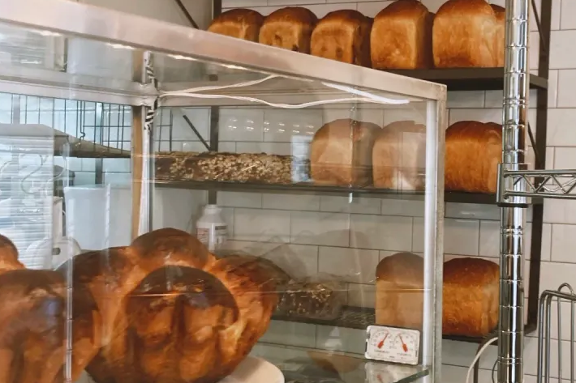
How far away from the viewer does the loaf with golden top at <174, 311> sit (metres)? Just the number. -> 1.27
